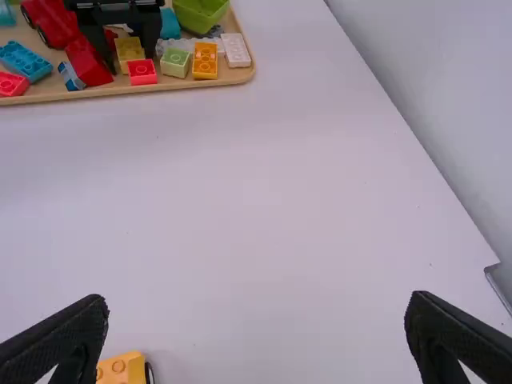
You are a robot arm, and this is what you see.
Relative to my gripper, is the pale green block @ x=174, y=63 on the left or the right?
left
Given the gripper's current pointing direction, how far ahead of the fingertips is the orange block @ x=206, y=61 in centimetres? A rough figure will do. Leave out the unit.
38
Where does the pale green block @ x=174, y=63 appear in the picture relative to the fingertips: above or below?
above
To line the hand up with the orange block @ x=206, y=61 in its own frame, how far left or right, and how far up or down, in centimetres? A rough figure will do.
left by 7; up by 5
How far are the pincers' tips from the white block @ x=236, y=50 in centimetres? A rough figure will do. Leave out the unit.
44
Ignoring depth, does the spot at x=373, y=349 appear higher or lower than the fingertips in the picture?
lower
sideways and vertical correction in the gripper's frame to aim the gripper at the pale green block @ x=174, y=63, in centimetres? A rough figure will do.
left by 11; up by 5
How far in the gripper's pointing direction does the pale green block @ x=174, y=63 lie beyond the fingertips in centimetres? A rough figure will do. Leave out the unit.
37
